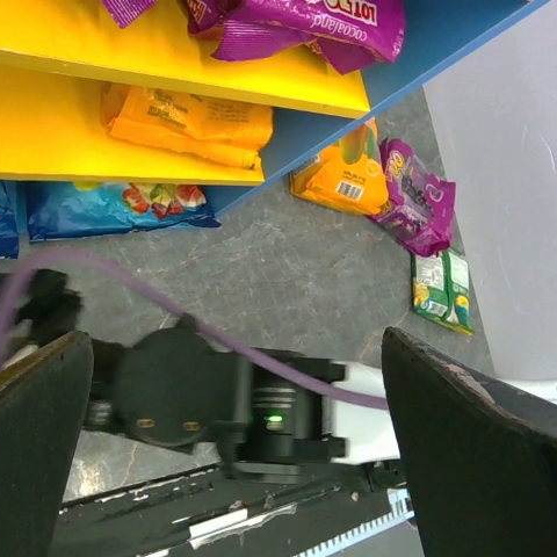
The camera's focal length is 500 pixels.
**Question:** What forward distance along the gripper's axis separates the fingertips from the blue bag seen at (78, 209), in m?
**Answer:** 0.269 m

**Question:** Euclidean distance, fingertips → the orange bag seen at (214, 128), in m?
**Answer:** 0.279 m

**Question:** Which direction and how far sideways to align the fingertips with the blue bag seen at (78, 209), in m?
**Answer:** 0.149 m to the left

